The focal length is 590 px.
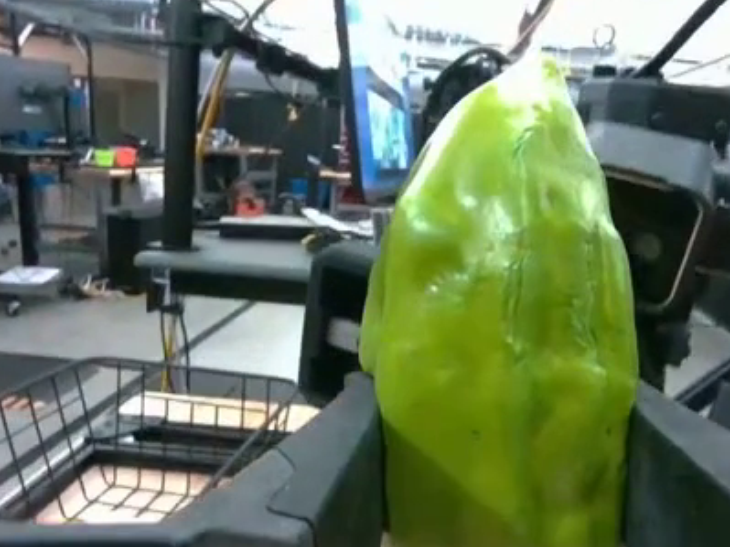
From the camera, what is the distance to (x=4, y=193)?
4433 millimetres

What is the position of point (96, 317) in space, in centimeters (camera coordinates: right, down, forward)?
(-158.1, 26.6, 374.6)

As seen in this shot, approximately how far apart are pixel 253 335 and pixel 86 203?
90.41 inches

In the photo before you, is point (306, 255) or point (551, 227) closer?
point (551, 227)

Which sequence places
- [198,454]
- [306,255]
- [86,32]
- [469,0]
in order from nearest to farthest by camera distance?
[198,454]
[306,255]
[469,0]
[86,32]

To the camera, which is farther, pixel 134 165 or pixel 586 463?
pixel 134 165

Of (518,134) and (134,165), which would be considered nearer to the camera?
(518,134)

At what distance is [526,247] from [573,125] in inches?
0.91

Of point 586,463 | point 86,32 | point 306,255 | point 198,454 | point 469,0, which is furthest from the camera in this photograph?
point 86,32

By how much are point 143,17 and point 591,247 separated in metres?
6.08

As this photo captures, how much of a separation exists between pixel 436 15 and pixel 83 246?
10.617 ft

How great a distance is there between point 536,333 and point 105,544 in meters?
0.06

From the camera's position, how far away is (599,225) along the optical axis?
8.4 centimetres

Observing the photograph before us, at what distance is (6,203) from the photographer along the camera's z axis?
460.1 cm

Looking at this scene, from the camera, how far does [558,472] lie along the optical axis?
8.1 cm

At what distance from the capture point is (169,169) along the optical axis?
3.280 ft

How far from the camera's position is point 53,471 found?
591 mm

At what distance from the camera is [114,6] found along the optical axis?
5.35 meters

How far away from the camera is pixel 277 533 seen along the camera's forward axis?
56 mm

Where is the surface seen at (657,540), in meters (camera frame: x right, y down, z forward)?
(0.040, 0.037, 0.076)

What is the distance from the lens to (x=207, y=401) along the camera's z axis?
0.78 metres

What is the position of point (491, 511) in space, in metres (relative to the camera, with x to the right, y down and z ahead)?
(0.018, 0.034, 0.082)

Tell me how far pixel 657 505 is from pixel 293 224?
112.3 cm
